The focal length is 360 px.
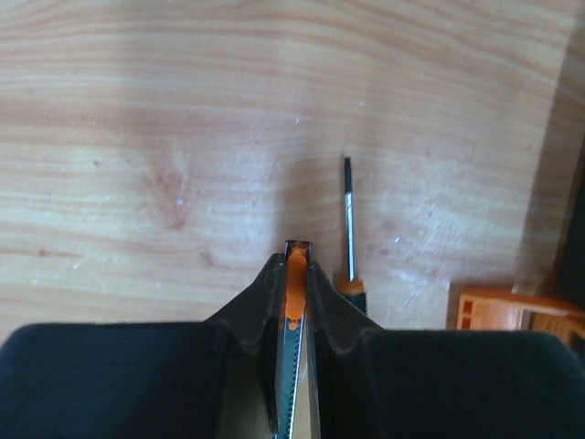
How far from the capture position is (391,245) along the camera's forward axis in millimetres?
148

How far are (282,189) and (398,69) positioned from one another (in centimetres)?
6.2

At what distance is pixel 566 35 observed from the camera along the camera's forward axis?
12.4 cm

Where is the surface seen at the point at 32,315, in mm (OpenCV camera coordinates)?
(-127, 45, 169)

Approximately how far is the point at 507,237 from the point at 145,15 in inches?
6.51

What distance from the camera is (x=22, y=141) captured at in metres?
0.15

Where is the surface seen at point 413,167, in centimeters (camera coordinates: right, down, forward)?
(4.5, -2.1, 14.0)

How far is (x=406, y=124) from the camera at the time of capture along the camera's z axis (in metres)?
0.14

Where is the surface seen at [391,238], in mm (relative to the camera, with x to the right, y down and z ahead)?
(39, 6, 147)

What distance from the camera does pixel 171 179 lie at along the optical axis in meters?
0.15

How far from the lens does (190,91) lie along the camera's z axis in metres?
0.14

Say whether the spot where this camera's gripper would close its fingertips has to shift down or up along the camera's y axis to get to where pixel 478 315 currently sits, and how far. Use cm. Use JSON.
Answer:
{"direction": "down", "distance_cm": 1.9}

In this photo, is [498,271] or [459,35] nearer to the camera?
[459,35]

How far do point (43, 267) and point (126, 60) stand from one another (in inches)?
3.96

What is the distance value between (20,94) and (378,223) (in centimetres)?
15.4

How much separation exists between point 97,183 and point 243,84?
0.245 feet

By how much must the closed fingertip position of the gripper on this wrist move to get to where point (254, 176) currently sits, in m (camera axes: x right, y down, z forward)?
(-0.017, -0.037, -0.005)

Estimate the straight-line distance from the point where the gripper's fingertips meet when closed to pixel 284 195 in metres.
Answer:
0.03

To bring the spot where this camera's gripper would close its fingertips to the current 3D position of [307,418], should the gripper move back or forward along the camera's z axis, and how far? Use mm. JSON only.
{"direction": "forward", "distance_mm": 22}

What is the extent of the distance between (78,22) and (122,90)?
0.03m

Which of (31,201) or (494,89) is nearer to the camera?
(494,89)

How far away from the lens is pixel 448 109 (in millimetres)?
133

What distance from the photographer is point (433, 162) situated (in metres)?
0.14

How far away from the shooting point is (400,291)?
6.01 inches
